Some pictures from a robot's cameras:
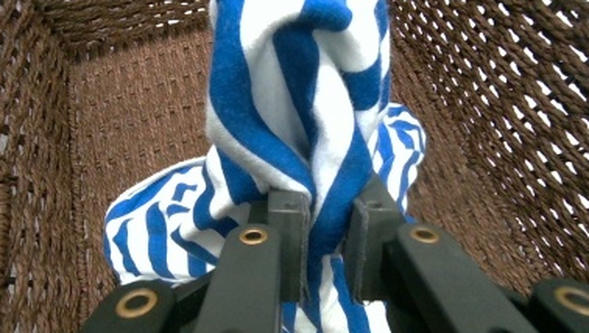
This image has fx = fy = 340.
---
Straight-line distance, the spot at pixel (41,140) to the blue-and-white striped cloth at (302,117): 18 centimetres.
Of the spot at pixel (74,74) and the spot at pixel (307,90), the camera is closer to the spot at pixel (307,90).
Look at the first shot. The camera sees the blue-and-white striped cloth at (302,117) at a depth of 9 centimetres.
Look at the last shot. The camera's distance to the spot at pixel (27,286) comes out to 14 centimetres.
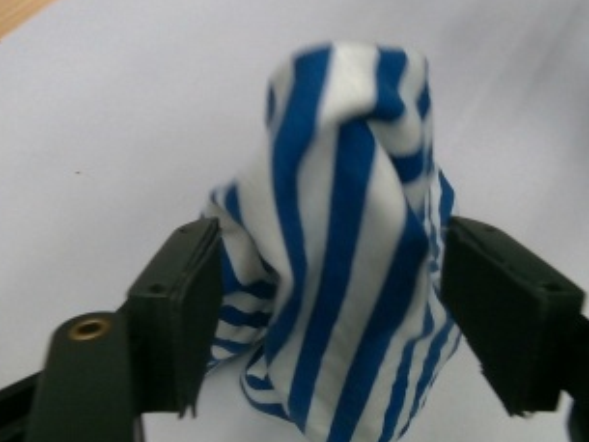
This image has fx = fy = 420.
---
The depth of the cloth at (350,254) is 10 centimetres.
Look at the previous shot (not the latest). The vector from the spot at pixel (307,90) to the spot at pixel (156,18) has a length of 23 centimetres.
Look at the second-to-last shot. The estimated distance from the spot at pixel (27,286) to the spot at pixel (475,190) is 24 centimetres.
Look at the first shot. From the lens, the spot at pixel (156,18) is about 25 centimetres away.
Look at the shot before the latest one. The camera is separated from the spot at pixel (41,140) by 19 centimetres.
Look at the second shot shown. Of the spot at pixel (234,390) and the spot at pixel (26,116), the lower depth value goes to the spot at pixel (234,390).
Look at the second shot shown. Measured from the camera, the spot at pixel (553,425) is 23 centimetres away.
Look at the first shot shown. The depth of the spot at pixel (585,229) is 16 centimetres.
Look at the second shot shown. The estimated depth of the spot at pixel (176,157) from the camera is 28 centimetres.
